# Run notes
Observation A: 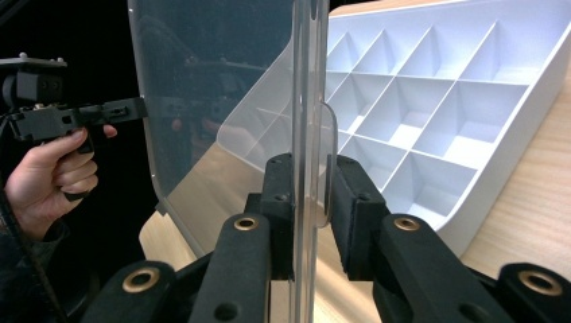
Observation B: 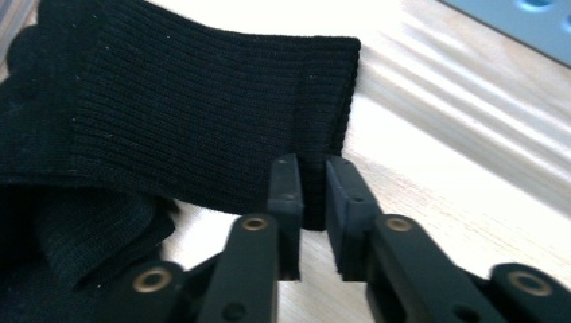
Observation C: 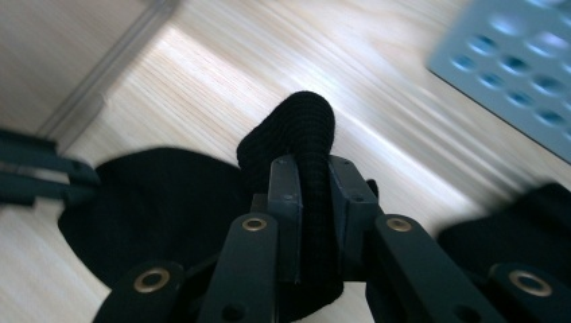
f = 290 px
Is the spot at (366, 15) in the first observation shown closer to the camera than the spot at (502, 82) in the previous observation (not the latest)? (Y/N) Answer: N.
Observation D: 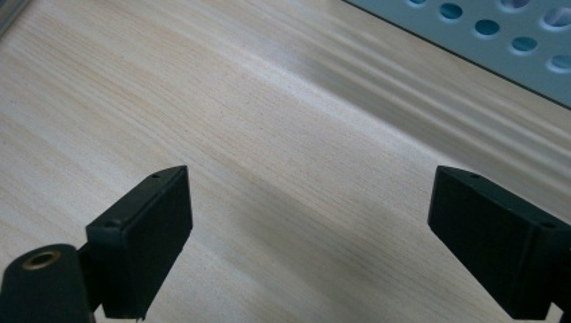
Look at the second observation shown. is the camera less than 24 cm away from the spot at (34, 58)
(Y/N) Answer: Y.
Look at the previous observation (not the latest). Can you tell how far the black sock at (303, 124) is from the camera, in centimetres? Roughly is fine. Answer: 11 cm.
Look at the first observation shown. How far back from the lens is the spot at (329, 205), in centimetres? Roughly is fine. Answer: 9 cm.
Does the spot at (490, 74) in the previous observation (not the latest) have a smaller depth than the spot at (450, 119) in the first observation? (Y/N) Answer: Y.
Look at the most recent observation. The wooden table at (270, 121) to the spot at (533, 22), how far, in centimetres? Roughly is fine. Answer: 10 cm.
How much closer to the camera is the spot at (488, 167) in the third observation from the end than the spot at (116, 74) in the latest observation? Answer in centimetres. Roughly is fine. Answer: 4 cm.
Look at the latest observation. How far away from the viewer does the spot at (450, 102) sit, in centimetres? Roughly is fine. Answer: 13 cm.
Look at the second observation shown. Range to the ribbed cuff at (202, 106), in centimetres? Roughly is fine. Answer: 10 cm.
